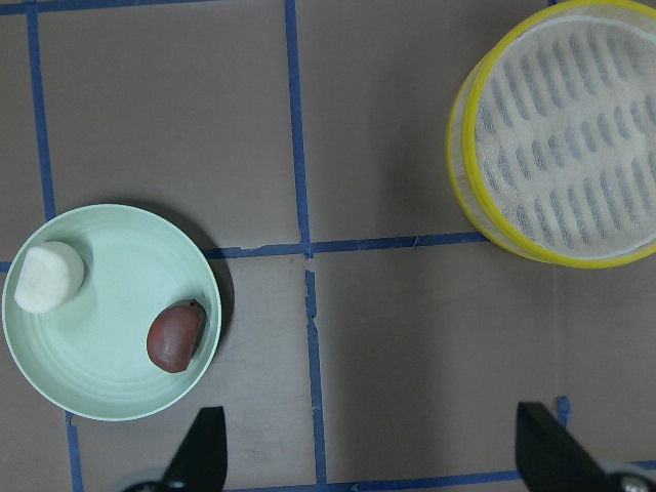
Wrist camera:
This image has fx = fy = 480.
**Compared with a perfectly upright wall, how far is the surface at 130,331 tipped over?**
About 89 deg

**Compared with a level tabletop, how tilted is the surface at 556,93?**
About 0 deg

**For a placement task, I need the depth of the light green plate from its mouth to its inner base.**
About 22 millimeters

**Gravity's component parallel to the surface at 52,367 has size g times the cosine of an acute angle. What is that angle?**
About 57 deg

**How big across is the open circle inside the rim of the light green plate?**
About 188 millimeters

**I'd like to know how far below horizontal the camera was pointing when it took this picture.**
About 87 deg

